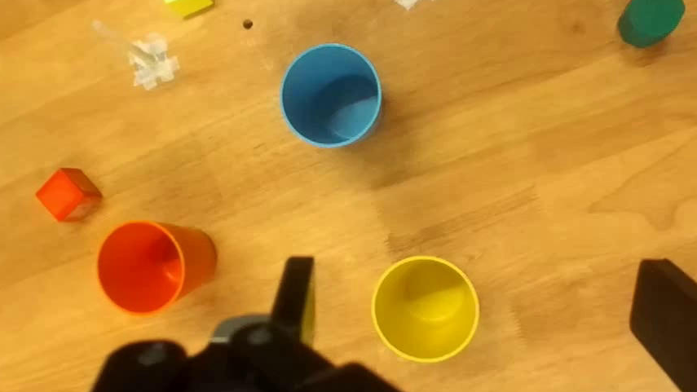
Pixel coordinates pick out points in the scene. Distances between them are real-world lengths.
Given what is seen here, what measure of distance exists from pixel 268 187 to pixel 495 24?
0.793 feet

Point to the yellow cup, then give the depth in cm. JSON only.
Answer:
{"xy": [425, 310], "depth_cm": 51.3}

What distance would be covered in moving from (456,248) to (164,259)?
0.878 feet

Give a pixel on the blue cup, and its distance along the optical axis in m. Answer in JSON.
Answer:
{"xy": [330, 96], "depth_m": 0.527}

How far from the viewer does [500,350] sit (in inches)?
19.75

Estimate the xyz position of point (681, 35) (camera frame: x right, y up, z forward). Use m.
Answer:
(0.265, 0.127, 0.474)

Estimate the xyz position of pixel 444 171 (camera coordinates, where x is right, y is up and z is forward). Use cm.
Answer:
(8.2, 2.1, 51.2)

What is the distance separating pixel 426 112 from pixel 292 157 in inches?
4.96

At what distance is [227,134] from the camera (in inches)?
21.76

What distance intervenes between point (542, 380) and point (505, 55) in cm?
27.5

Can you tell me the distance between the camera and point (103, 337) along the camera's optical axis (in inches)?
22.88

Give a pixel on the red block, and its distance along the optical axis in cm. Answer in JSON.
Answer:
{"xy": [68, 194], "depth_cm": 54.8}

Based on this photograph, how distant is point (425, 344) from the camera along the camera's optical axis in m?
0.465

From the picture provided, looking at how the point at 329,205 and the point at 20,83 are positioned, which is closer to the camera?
the point at 329,205

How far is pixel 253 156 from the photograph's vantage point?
0.548 metres

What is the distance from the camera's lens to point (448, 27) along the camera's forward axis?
1.679ft

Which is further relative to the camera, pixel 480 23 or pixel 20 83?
pixel 20 83

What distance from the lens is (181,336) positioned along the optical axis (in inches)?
22.17

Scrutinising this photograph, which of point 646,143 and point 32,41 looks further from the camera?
point 32,41

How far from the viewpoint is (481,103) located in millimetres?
505
